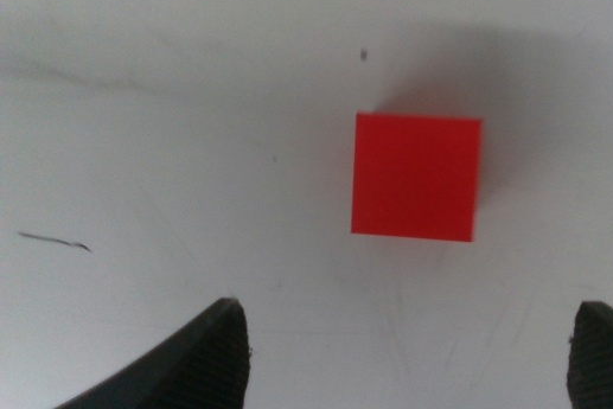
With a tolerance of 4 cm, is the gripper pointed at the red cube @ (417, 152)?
Yep.

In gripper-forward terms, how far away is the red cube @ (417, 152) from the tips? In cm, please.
10 cm.

